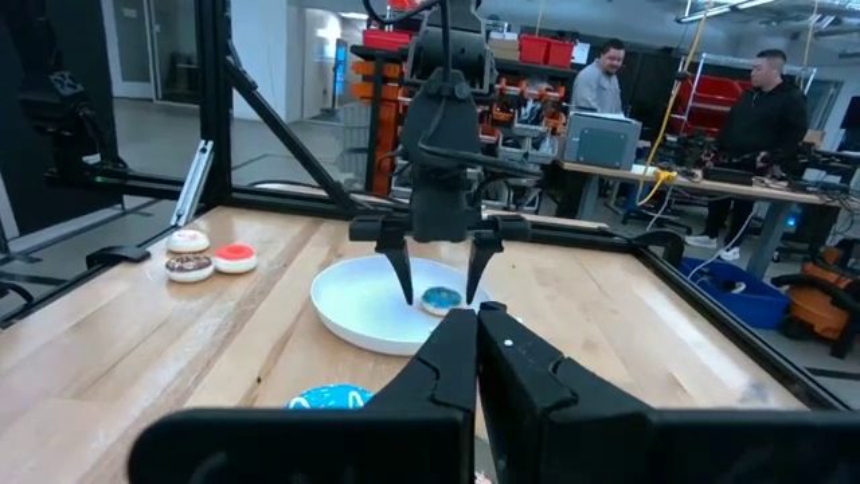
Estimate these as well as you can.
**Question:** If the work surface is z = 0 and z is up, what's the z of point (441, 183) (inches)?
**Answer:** 6.3

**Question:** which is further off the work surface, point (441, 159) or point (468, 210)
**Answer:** point (441, 159)

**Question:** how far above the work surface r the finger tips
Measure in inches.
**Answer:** 7.6

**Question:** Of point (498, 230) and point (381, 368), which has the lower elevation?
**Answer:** point (381, 368)

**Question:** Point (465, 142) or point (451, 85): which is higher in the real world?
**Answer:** point (451, 85)

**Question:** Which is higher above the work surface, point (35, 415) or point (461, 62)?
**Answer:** point (461, 62)

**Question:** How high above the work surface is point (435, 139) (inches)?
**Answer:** 7.8

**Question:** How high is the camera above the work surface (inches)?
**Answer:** 9.9

